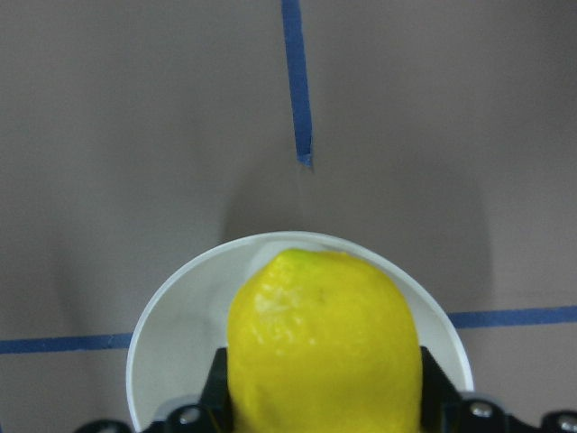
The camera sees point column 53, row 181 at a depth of 0.256 m.
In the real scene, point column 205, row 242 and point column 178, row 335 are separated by 0.059 m, point to point.
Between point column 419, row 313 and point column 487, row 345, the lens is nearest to point column 419, row 313.
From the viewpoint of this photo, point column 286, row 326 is 0.115 m away.
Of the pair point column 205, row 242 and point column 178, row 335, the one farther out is point column 205, row 242.
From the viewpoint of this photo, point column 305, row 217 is 0.241 m away.
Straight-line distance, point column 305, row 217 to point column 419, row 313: 0.082 m.
